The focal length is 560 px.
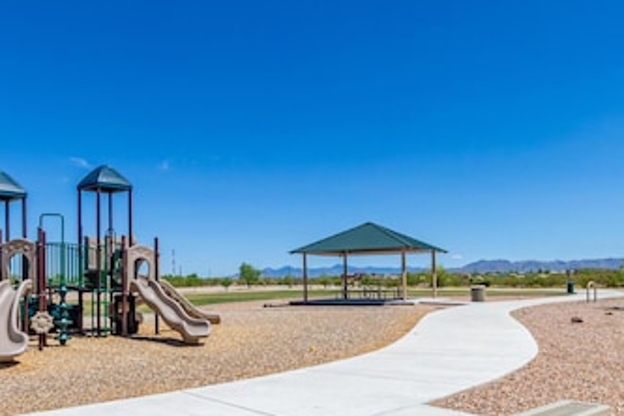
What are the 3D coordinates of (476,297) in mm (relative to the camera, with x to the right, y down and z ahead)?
(7112, 4088, 25253)

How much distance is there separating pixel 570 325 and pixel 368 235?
12818mm

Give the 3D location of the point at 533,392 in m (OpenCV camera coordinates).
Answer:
(2.67, 2.30, 6.96)

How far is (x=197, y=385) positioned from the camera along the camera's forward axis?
734cm

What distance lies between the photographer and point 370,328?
14423mm

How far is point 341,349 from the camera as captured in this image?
10.8 metres

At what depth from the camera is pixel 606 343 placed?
37.8ft

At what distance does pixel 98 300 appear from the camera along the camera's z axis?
12828 mm

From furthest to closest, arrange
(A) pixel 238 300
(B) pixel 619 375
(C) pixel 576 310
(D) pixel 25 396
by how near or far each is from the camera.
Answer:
(A) pixel 238 300, (C) pixel 576 310, (B) pixel 619 375, (D) pixel 25 396

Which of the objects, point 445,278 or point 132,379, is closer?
point 132,379

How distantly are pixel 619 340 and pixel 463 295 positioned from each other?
940 inches

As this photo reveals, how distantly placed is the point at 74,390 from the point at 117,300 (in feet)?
21.2

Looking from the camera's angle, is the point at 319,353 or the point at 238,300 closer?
the point at 319,353

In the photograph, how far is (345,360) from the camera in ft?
30.2

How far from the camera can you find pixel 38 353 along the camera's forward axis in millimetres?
9875

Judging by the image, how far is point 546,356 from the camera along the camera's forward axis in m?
9.77

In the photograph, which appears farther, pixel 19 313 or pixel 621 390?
pixel 19 313

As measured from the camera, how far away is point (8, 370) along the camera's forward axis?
8.20 metres

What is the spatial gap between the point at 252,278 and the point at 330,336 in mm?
50363

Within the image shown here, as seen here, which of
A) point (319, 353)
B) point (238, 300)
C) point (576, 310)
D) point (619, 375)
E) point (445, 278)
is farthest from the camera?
point (445, 278)

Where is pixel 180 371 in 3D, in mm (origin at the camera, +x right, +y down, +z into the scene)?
(-2067, 2596, 8342)

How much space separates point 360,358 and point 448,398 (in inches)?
115

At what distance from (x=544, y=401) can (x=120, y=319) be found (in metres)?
9.73
